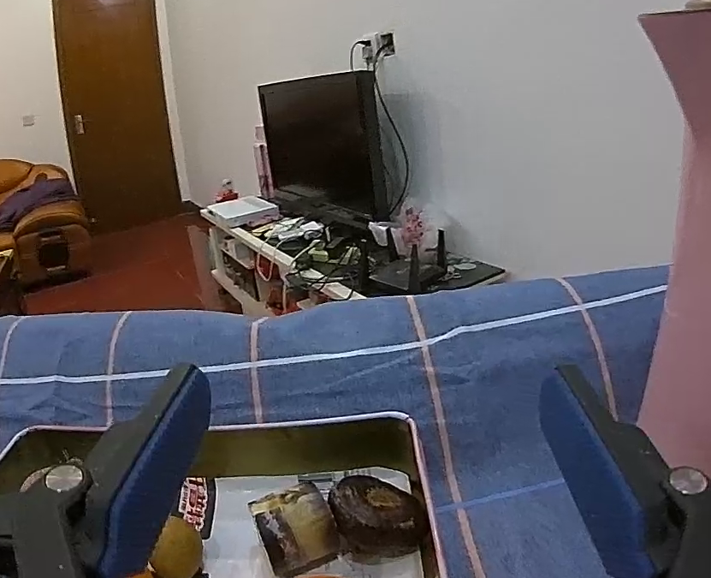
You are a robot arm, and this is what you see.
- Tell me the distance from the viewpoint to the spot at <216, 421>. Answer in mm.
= 263
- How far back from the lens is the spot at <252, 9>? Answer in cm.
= 226.6
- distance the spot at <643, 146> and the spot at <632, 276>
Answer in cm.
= 77.9
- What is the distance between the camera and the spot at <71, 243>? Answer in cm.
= 292.0
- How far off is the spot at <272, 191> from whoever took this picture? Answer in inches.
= 84.8
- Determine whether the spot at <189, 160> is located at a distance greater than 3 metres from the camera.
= yes
